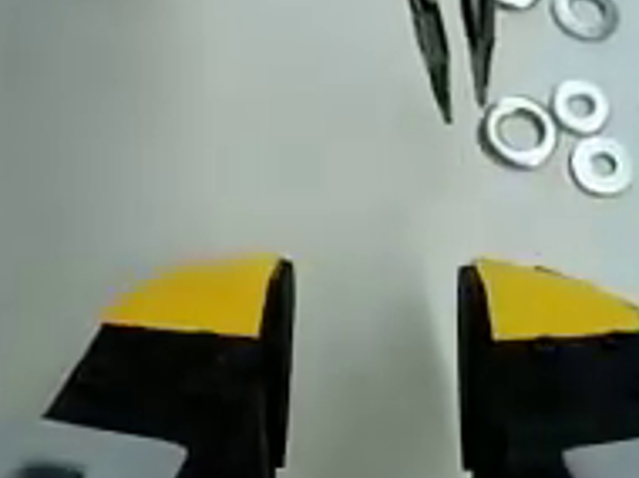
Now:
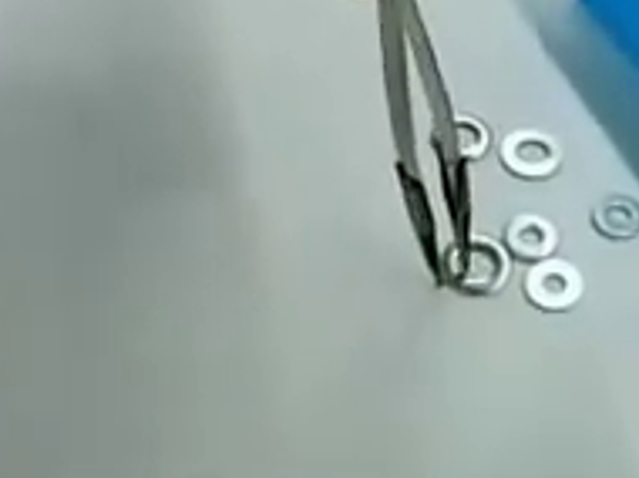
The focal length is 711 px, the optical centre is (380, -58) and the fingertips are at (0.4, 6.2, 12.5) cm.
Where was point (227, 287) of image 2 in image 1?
[220, 127]
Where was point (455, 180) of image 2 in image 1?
[479, 7]
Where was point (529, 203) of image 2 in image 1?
[581, 67]
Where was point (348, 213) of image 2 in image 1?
[363, 52]
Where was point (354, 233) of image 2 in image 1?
[369, 76]
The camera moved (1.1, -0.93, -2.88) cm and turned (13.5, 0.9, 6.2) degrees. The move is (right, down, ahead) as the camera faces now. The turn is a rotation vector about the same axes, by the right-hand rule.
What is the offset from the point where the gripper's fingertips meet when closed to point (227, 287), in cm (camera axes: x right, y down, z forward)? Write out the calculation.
In image 1: (220, 127)
Lens distortion: too large to triangulate
Depth ≈ 17.2 cm
Right of the camera ≈ -4.1 cm
Down from the camera ≈ 9.3 cm
Offset = (right, down, depth) − fingertips = (-4.1, 9.3, 17.2) − (0.4, 6.2, 12.5) = (-4.5, 3.1, 4.7) cm
Would closing now pinch that exact spot? no
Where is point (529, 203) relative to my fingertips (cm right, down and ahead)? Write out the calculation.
In image 1: (581, 67)
Lens distortion: large, but it has little effect on this depth
Without the rotation = (581, 67) rotated by (-13.5, -0.9, -6.2) degrees = (605, 225)
Parallax in x = 605 − 529 = 76 px
Pixels from centre = 605 − 380 = 225 px
Depth = (focal length × move right − pixels from centre × move ahead) / parallax = (711 × 1.1 − 225 × (-2.88)) / 76 = (782.1 − (-648)) / 76 = 1430.1 / 76 = 18.8 cm
Right of the camera ≈ 4.2 cm
Down from the camera ≈ 7.4 cm
Offset = (right, down, depth) − fingertips = (4.2, 7.4, 18.8) − (0.4, 6.2, 12.5) = (3.8, 1.2, 6.3) cm
Would closing now pinch that exact spot? no
